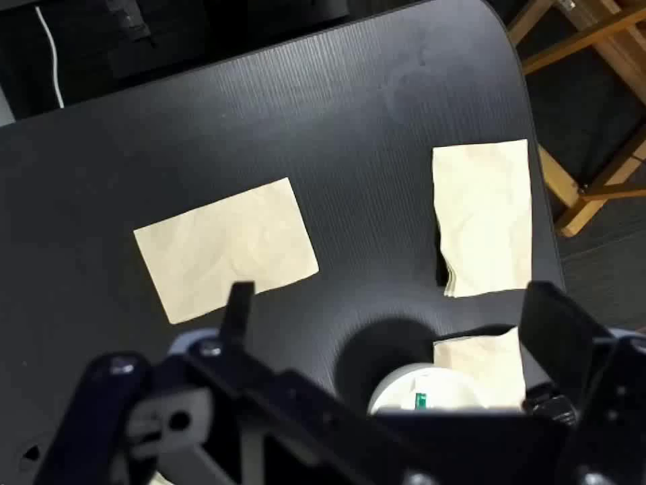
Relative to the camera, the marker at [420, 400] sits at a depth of 558 millimetres.
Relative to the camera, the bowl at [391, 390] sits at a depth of 548 millimetres.
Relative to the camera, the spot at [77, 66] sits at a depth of 1228 millimetres.
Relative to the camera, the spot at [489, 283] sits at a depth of 557 millimetres.
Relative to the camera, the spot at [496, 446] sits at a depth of 89 millimetres.
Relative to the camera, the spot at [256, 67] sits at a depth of 477 millimetres.
